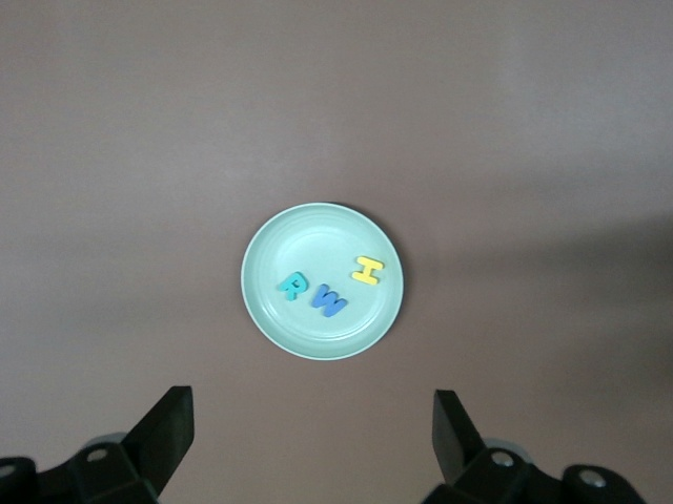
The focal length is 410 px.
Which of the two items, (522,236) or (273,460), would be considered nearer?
(522,236)

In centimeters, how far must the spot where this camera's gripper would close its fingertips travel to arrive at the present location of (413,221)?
36.6

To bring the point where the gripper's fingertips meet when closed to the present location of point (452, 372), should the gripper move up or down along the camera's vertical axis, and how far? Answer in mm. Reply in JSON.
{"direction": "down", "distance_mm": 89}

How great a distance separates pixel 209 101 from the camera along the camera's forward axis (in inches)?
19.53

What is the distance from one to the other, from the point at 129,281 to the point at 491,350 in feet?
1.610

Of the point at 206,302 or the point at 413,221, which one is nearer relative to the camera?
the point at 413,221

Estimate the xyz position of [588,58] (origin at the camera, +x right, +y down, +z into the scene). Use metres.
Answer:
(0.274, -0.219, 0.445)

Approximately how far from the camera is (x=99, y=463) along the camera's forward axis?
0.100 metres

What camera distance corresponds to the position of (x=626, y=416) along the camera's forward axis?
52.1cm

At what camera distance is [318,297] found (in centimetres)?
52.0

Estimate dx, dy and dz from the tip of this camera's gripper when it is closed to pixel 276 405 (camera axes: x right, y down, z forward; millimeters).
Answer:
(-79, 147, 406)

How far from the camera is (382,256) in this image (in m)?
0.502

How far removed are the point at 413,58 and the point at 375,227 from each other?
19.8cm

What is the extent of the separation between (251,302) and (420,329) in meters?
0.218

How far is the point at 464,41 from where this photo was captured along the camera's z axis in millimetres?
455

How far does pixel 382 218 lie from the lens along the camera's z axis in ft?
1.651

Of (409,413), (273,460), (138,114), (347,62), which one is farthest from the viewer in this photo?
(273,460)

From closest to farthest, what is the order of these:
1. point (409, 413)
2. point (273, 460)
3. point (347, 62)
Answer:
point (347, 62) < point (409, 413) < point (273, 460)

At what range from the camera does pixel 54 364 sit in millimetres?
593

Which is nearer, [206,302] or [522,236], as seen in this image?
[522,236]

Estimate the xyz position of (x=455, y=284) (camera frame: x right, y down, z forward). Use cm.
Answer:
(14.5, 3.4, 51.0)

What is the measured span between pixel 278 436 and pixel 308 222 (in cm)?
31.3

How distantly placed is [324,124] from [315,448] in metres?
0.442

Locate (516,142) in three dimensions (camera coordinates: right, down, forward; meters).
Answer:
(0.205, -0.133, 0.470)

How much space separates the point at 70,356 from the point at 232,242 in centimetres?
30.7

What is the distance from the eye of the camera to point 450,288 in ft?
1.677

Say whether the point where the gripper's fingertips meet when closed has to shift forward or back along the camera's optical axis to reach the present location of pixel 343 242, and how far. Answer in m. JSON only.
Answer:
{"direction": "forward", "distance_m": 0.344}
